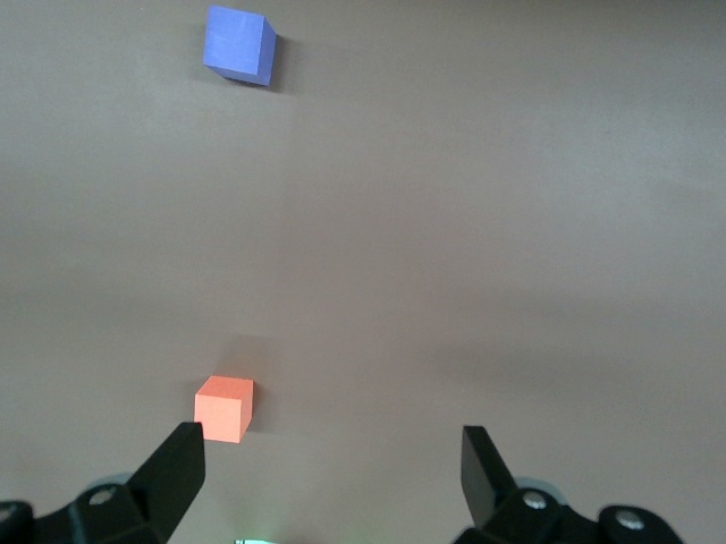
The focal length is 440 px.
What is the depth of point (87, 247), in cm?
57.7
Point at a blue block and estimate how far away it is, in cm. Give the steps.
Position in the image: (241, 36)
Endpoints: (206, 39), (274, 51)
Span in the image = √((274 − 206)² + (51 − 39)²) = 69 px
True span ≈ 7.6 cm
Distance = focal length × true span / span in the image = 440 × 7.6 / 69 = 48.5 cm
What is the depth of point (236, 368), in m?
0.613
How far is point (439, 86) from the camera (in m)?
0.532
